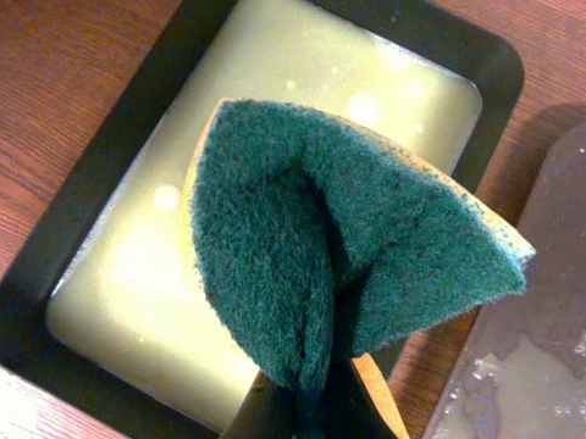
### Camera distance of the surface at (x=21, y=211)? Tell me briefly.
The surface at (x=21, y=211) lies at roughly 24.4 cm from the camera.

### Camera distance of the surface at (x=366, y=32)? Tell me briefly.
The surface at (x=366, y=32) lies at roughly 25.8 cm from the camera.

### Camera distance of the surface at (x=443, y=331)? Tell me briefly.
The surface at (x=443, y=331) lies at roughly 22.9 cm from the camera.

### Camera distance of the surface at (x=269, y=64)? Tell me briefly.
The surface at (x=269, y=64) lies at roughly 25.5 cm from the camera.

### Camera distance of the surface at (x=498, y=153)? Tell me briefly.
The surface at (x=498, y=153) lies at roughly 24.8 cm from the camera.

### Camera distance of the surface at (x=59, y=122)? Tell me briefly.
The surface at (x=59, y=122) lies at roughly 25.4 cm from the camera.

